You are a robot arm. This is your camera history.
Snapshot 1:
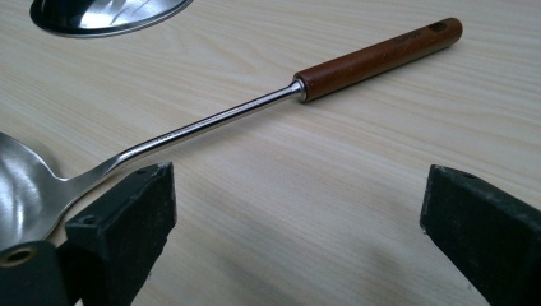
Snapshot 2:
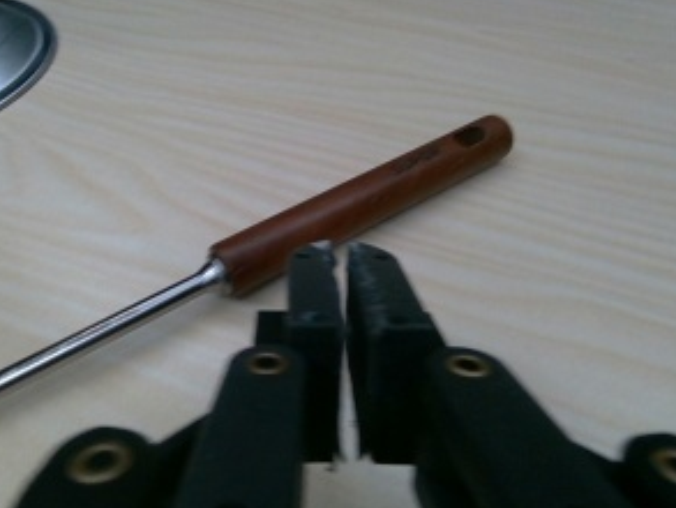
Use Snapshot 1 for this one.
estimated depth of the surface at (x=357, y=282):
10.7 centimeters
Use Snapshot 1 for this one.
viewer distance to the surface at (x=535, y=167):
13.4 centimeters
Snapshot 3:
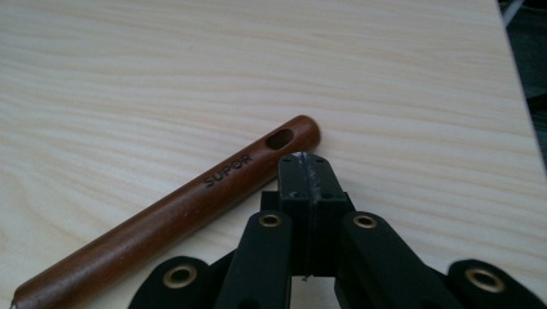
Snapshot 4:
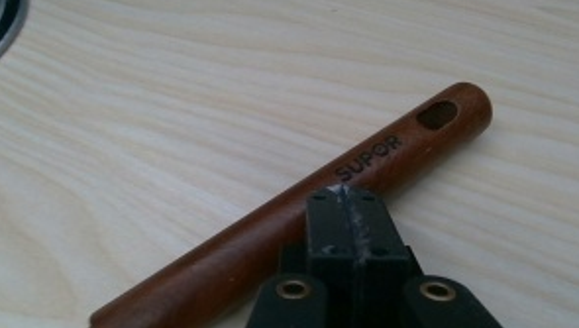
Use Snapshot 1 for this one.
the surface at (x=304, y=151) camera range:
14.5 centimeters
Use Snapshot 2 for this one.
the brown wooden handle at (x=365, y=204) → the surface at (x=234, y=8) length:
17.4 centimeters
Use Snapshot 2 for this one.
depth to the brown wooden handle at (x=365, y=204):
17.0 centimeters
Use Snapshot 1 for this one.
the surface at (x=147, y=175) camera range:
7.7 centimeters
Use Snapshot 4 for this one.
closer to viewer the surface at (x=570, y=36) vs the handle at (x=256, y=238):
The handle at (x=256, y=238)
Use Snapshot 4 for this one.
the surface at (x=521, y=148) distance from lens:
13.5 centimeters
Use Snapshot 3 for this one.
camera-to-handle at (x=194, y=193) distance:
11.1 centimeters
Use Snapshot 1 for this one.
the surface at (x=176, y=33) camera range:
21.7 centimeters
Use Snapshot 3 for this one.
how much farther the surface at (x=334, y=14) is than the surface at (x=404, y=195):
9.0 centimeters
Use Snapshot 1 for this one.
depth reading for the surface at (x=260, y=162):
14.1 centimeters
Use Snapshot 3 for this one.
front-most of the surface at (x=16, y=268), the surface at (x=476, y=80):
The surface at (x=16, y=268)
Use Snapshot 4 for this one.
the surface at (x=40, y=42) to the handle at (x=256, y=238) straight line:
15.0 centimeters
